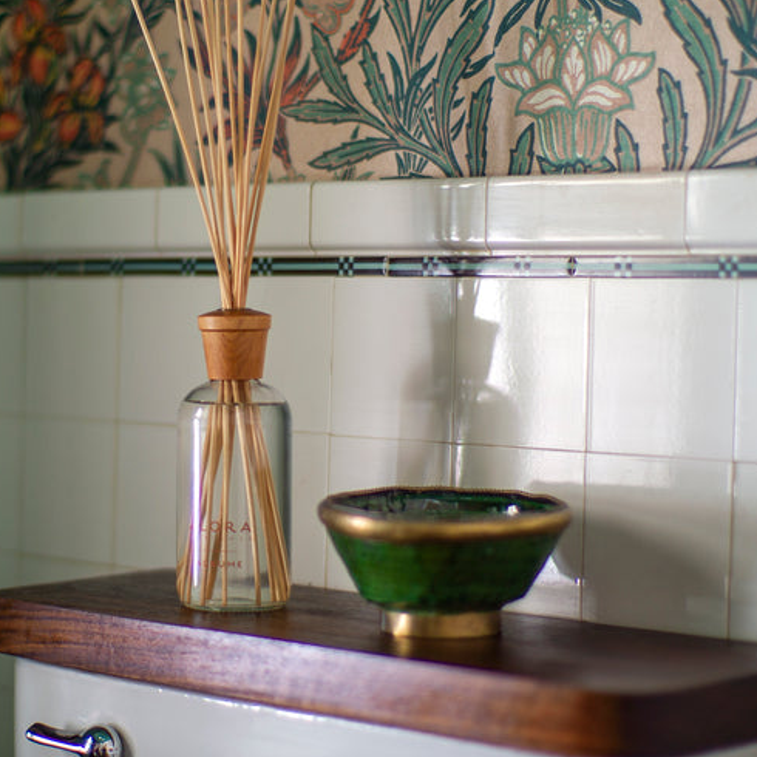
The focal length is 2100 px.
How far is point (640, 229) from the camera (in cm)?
140.1
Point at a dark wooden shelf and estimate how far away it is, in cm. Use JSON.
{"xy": [434, 678], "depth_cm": 126.9}
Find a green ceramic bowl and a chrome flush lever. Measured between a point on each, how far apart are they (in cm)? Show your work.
Green ceramic bowl: pixel (444, 552), depth ≈ 130.8 cm
Chrome flush lever: pixel (82, 745), depth ≈ 142.5 cm
Offset across the image ≈ 27.3 cm
Depth offset = 142.5 - 130.8 = 11.7 cm
Total distance = sqrt(offset across the image^2 + depth offset^2) = sqrt(27.3^2 + 11.7^2) = 29.7 cm
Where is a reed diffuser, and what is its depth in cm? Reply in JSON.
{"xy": [232, 334], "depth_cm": 144.4}
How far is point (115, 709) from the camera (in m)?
1.425
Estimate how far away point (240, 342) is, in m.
1.445
